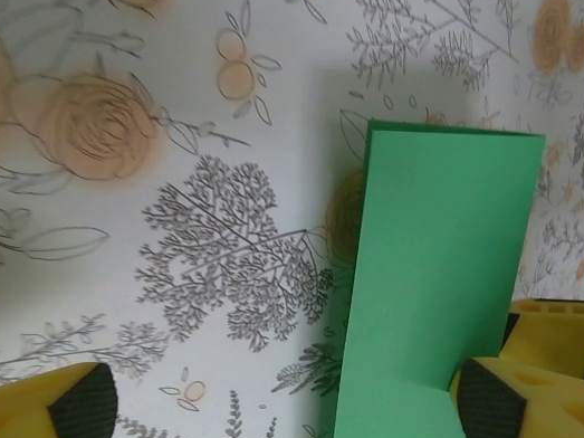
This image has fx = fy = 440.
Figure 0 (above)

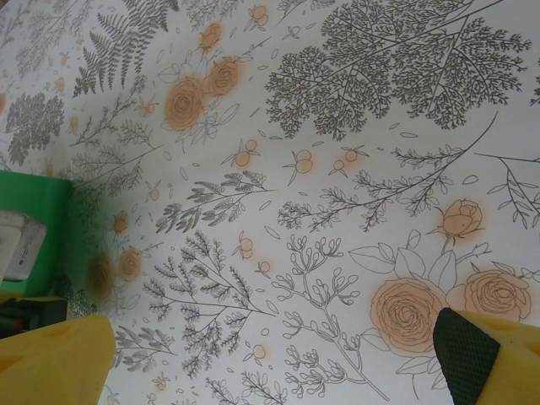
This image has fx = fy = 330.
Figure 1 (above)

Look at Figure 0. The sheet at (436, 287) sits 162 mm from the camera.
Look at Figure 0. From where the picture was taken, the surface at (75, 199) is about 109 mm away.
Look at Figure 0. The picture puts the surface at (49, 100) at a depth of 101 mm.
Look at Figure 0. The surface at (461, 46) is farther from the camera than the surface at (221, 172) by 64 mm.
